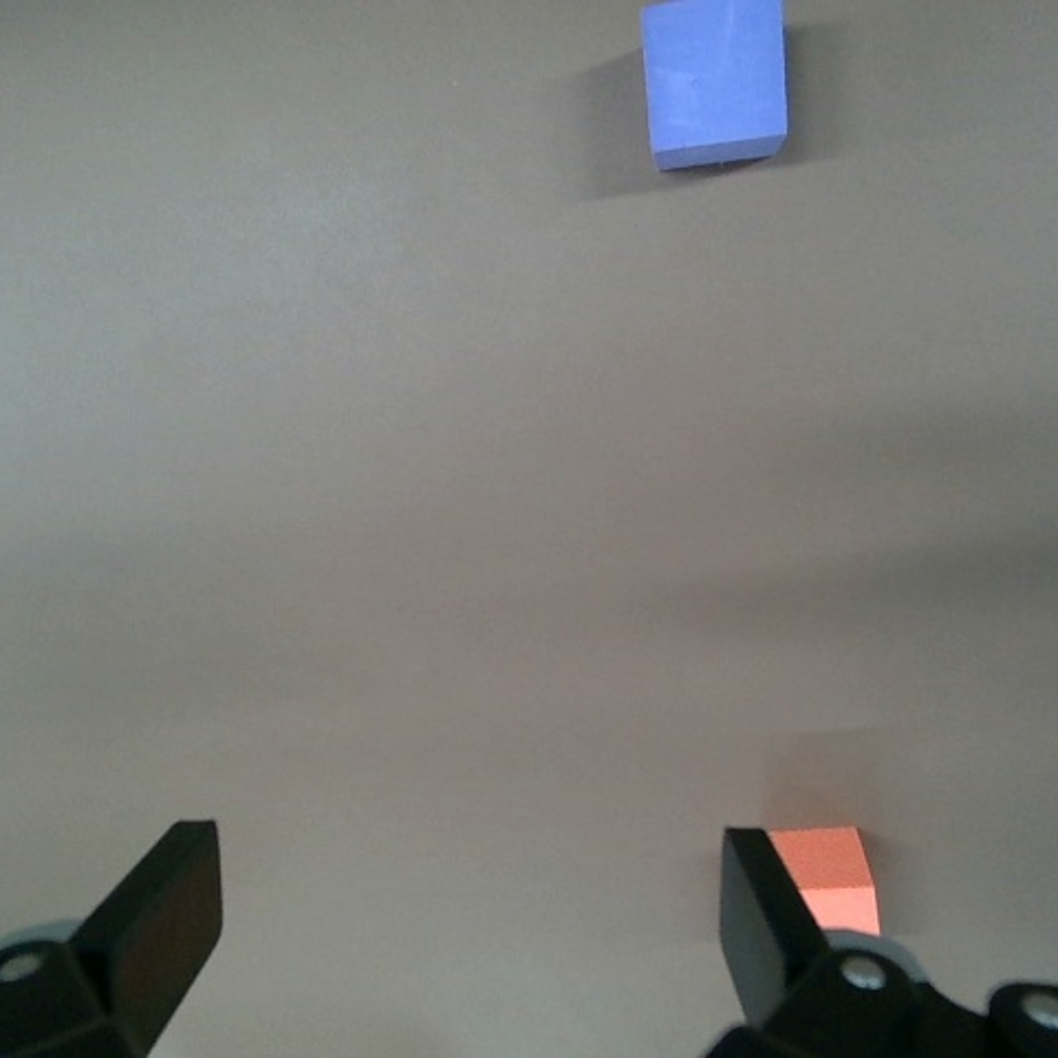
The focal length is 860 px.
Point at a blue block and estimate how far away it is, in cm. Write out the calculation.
Position in the image: (713, 54)
Edges: (647, 86), (784, 77)
Size in the image = √((784 - 647)² + (86 - 77)²) = 137 px
Actual size ≈ 5.9 cm
Depth = focal length × actual size / size in the image = 860 × 5.9 / 137 = 37.0 cm
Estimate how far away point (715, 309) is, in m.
0.455
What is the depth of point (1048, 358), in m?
0.434
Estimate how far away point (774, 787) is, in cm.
52.3
